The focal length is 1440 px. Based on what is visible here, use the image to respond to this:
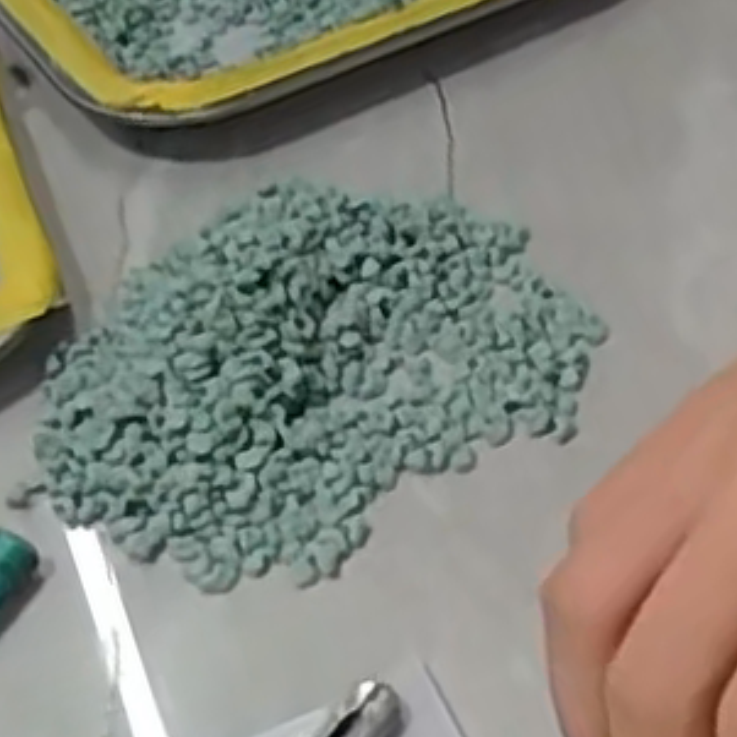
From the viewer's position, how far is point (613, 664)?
232 millimetres

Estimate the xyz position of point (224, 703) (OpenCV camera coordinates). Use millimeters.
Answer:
(-28, 64, 288)

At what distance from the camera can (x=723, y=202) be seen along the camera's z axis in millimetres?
387

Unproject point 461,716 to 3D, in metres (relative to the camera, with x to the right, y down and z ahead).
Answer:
(0.018, 0.066, 0.283)

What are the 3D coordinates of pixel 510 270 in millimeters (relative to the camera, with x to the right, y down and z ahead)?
(37, -25, 368)

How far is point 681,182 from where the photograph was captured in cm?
39.4

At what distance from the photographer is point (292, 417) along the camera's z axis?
1.080ft

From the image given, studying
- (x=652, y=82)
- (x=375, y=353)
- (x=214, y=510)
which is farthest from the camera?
(x=652, y=82)

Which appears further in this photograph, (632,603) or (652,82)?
(652,82)

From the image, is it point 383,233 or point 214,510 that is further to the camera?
point 383,233

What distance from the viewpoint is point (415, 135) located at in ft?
1.37

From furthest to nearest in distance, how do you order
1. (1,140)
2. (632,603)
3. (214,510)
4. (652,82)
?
(652,82) > (1,140) > (214,510) > (632,603)

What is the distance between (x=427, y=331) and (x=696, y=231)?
0.270 feet

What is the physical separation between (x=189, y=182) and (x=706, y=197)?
14.5cm

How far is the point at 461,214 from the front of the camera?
379 millimetres

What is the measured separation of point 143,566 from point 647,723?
0.407 feet

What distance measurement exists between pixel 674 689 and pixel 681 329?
144 mm

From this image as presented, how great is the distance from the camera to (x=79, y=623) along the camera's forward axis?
1.000 ft

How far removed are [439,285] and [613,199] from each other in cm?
6.2

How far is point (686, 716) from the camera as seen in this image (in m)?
0.22

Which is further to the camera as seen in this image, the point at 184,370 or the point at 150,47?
the point at 150,47

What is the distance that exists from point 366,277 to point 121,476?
0.260ft

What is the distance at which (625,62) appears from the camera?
43.9 centimetres
